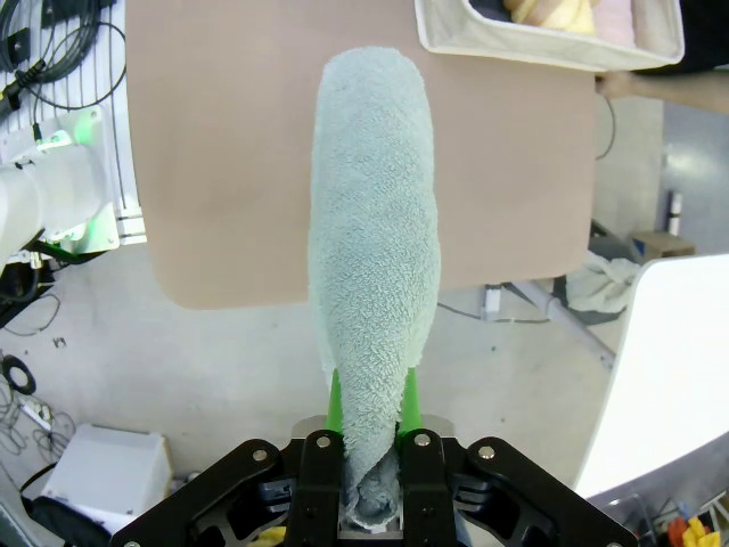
Which has the larger distance to the camera, pixel (326, 42) or the teal-grey towel seen at (374, 228)?
Answer: Pixel (326, 42)
Depth of pixel (717, 209) from the viewer, in centimetres?
Answer: 152.7 cm
Depth comparison between pixel (367, 463) and pixel (74, 465): which is farther?
Answer: Pixel (74, 465)
Say whether pixel (512, 358) is located less than 100 cm from the camera that shot this. Reply YES or NO.
Answer: NO
What's the depth of pixel (112, 530) in this frame, in centimetres?
Answer: 121.7 cm
